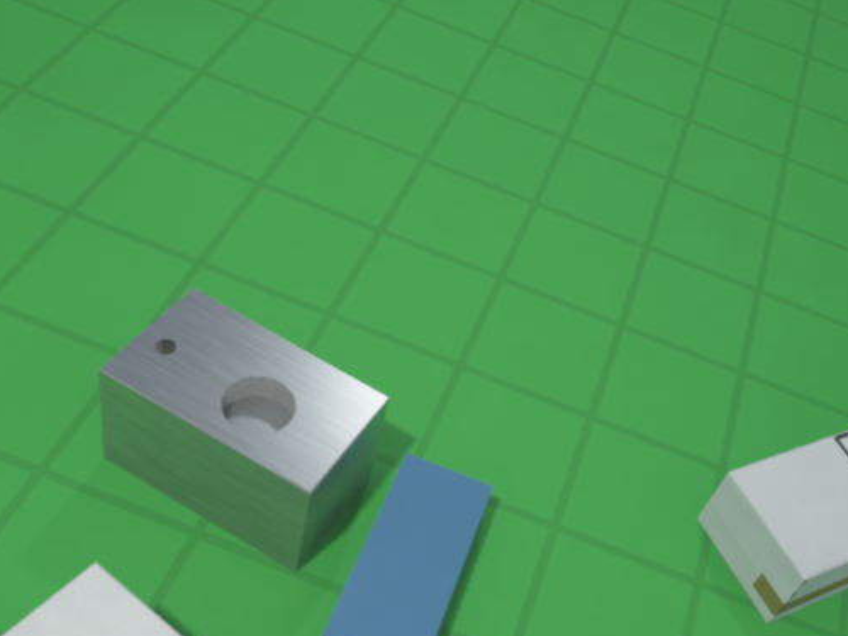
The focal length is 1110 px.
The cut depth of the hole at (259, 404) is 10 mm.
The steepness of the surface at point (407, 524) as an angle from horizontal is 0°.
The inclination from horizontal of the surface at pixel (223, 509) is 90°.
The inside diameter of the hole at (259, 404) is 23 mm.
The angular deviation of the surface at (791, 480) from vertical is 90°.
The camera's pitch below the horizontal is 46°.
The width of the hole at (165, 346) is 7 mm.
